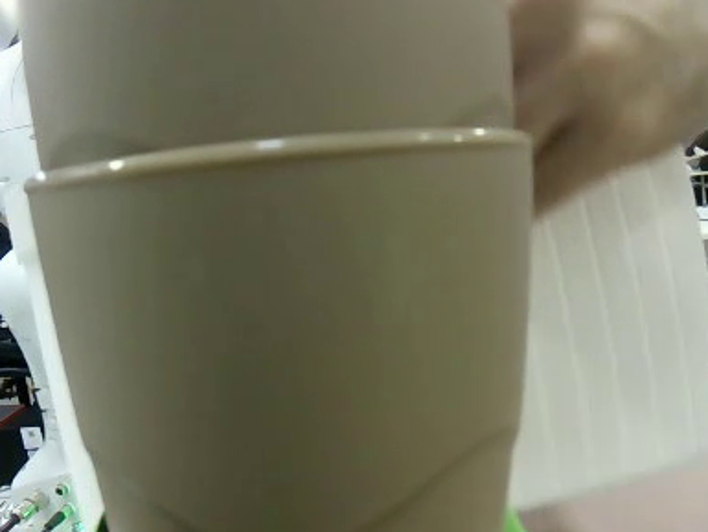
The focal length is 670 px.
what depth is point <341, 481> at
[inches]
2.9 inches

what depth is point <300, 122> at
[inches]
2.6 inches

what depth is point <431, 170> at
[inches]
2.7 inches

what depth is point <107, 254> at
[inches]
2.7 inches

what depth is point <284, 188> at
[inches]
2.5 inches

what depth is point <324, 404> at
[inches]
2.7 inches

